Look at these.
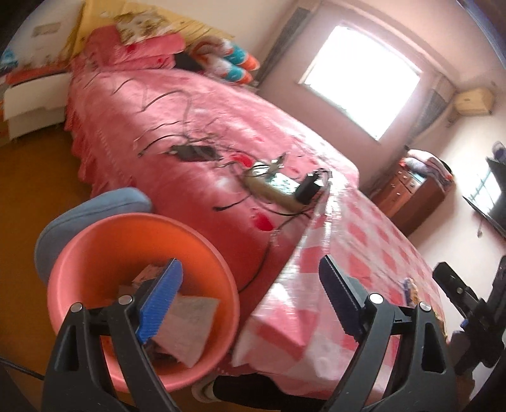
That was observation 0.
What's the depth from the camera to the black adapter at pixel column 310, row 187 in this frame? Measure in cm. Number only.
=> 44.3
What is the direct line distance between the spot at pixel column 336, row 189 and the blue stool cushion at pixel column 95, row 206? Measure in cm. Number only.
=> 51.3
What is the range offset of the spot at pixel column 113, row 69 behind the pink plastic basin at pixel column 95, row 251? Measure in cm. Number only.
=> 54.9
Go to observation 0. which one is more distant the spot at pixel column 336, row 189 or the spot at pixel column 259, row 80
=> spot at pixel column 259, row 80
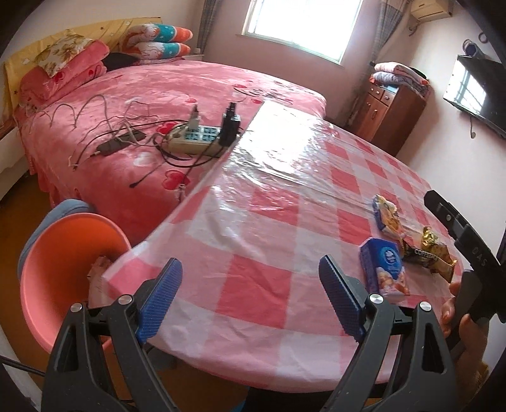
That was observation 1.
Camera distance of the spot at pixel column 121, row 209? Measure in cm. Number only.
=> 31.3
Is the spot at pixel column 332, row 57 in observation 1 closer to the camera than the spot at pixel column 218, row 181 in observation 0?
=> No.
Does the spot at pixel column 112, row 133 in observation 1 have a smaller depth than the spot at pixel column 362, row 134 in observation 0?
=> Yes.
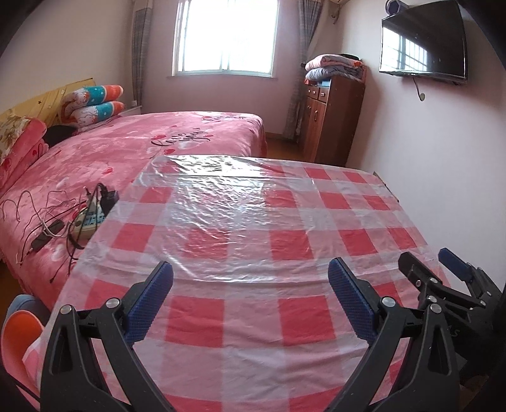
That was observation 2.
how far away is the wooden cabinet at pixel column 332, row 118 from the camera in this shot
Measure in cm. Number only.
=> 136.1
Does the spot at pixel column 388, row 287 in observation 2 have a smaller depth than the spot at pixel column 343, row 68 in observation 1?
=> Yes.
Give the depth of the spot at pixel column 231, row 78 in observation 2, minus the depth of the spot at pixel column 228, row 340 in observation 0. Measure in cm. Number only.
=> 198.5
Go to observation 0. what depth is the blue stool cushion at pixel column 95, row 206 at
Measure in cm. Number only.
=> 22.7
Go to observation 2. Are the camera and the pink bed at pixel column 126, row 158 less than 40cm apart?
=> No.
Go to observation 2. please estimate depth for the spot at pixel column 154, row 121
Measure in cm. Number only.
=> 127.9
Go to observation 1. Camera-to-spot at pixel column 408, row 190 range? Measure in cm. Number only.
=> 37.0
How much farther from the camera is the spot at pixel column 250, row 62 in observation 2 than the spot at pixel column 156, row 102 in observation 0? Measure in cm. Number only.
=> 146.7
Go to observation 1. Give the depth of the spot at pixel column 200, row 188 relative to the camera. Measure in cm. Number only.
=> 23.9
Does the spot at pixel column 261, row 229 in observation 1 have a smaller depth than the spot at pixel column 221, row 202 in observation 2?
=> Yes.
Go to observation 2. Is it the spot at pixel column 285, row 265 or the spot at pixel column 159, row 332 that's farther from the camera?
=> spot at pixel column 285, row 265
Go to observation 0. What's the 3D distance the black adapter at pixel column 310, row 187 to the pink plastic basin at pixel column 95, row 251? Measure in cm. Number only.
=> 43.8
